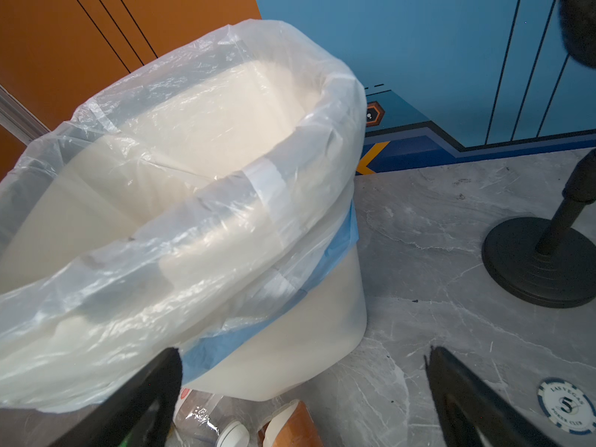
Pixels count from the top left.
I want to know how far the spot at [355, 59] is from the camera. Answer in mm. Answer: 374 mm, roughly.
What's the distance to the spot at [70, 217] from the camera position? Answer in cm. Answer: The depth is 22.3 cm.
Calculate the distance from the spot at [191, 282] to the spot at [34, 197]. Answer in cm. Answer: I'd say 20.7 cm.
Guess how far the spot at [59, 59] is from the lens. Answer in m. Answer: Depth: 0.464 m.
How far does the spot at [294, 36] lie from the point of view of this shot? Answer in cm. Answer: Estimated at 16.3 cm.
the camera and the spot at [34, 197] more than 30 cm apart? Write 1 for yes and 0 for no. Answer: 0
